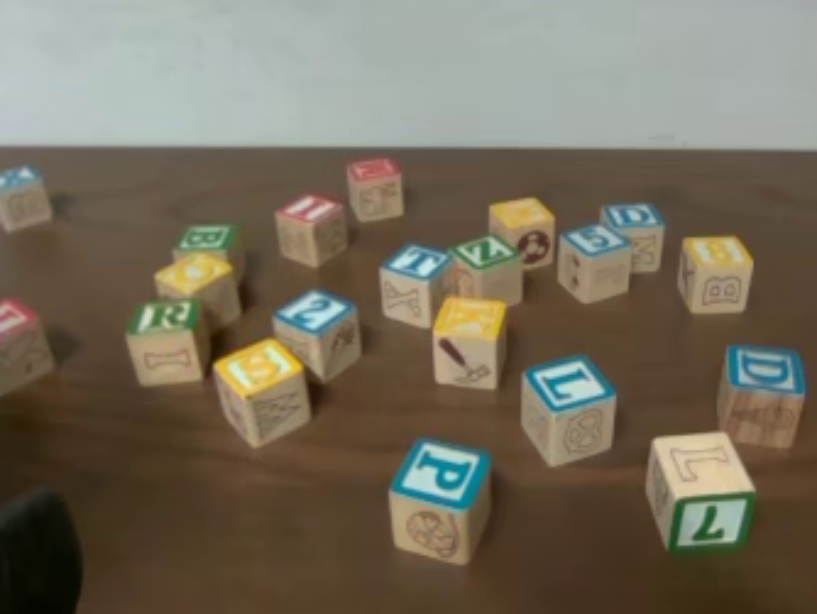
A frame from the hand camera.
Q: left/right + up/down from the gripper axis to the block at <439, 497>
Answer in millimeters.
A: 13 mm to the left, 117 mm down
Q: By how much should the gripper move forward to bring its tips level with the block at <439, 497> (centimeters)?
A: 15.0 cm
